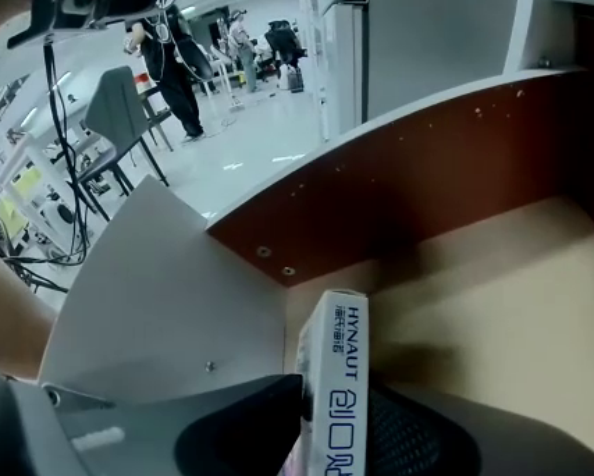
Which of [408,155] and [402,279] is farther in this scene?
[402,279]

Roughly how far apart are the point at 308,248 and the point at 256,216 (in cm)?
4.8

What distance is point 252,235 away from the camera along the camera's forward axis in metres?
0.16

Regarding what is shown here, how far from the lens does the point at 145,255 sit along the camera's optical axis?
11.2 cm

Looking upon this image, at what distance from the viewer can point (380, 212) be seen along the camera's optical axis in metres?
0.14

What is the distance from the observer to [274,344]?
0.17m

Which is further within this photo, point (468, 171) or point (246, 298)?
point (246, 298)

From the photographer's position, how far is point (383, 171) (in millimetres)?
113

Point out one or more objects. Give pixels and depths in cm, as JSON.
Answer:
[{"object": "thin white box", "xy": [338, 407], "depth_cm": 6.6}]

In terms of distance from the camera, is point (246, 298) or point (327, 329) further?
point (246, 298)

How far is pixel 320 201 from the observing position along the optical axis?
0.433 feet

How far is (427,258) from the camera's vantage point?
0.14 meters

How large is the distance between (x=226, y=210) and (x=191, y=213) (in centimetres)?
2.9

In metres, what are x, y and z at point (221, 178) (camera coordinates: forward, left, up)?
(1.879, 0.672, 0.534)

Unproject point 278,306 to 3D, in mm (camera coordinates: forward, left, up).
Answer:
(190, 18, -64)

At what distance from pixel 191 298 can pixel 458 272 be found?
0.599ft

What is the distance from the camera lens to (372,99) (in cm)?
40.5

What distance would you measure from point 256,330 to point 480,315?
16.4 centimetres
